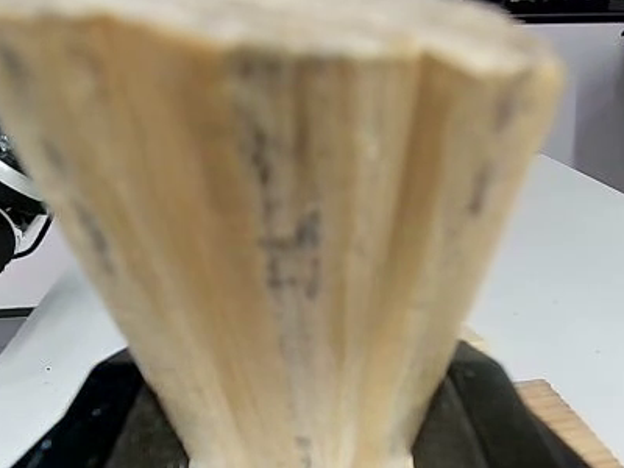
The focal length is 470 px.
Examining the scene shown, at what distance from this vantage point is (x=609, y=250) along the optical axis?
569 mm

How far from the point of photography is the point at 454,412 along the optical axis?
6.3 cm

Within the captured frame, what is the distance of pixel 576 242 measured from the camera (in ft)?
1.934

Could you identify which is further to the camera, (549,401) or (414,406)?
(549,401)

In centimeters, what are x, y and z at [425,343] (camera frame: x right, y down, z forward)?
(1.5, 1.5, 6.2)

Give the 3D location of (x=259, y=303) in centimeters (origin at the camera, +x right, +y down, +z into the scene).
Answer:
(-0.6, 0.8, 5.6)

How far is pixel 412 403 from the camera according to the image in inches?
2.73

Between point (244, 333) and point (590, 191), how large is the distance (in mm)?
838

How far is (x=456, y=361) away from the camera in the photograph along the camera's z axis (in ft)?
0.234

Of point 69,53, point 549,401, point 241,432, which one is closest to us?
point 69,53

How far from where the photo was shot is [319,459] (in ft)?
0.237

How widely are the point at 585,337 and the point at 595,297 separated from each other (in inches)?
3.25

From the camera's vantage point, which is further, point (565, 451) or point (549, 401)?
point (549, 401)

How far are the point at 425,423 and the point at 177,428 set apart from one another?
0.040 meters

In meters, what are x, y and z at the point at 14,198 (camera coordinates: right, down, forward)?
(-0.226, -0.025, 0.372)

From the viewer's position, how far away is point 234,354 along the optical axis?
5.9 centimetres

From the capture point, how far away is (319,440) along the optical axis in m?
0.069

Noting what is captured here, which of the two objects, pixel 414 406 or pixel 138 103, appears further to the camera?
pixel 414 406

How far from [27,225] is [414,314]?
0.402 m

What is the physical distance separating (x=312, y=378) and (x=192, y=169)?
0.100ft

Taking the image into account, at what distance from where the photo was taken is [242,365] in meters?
0.060

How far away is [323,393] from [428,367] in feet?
0.051

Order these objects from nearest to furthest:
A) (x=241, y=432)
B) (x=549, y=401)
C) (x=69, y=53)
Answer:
1. (x=69, y=53)
2. (x=241, y=432)
3. (x=549, y=401)
